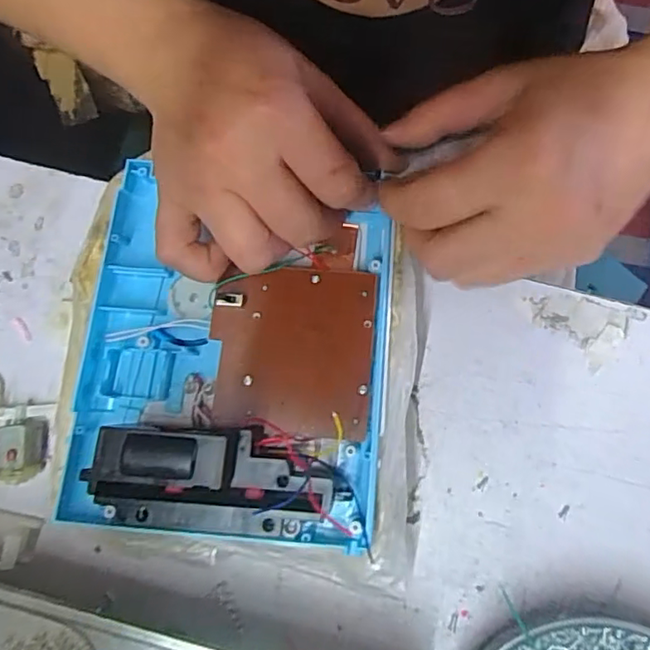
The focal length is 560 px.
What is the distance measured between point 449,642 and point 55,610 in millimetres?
169

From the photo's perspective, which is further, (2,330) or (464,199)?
(2,330)

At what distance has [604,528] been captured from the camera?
0.901ft

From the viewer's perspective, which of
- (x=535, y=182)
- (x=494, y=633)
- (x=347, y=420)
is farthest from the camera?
(x=494, y=633)

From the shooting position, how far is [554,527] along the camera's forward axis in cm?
27.8

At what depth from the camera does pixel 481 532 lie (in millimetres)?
281

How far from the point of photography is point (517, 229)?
203 mm

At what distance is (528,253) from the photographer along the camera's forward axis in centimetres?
21.2

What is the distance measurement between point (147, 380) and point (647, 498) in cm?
24.1

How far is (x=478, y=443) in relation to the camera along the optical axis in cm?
28.5

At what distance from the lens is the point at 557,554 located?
27.7 cm

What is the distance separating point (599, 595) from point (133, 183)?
29.2cm

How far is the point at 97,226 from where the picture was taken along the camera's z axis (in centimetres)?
27.1

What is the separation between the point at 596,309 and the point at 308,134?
0.576 ft

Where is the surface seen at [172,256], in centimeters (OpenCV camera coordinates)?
(-6.3, -3.1, 23.9)

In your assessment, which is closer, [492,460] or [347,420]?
[347,420]

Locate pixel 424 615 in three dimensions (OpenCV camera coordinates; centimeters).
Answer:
(4.8, 12.8, 28.2)

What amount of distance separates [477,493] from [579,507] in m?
0.048

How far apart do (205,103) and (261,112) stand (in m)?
0.027

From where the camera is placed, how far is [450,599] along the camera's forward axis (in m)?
0.281

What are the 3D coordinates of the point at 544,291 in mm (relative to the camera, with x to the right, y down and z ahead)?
(116, -20, 287)

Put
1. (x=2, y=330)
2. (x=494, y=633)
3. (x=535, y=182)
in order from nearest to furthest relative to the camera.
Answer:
1. (x=535, y=182)
2. (x=494, y=633)
3. (x=2, y=330)
